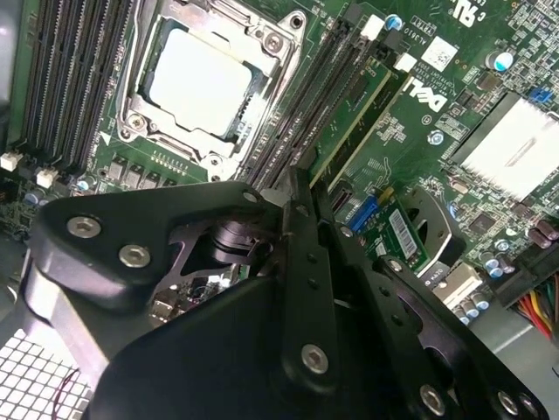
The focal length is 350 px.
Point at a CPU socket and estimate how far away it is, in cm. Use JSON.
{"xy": [210, 66], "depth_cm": 16.6}
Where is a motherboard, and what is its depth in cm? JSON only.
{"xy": [417, 107], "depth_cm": 17.7}
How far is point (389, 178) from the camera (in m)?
0.20
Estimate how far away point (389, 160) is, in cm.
19.3
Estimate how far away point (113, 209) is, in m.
0.08
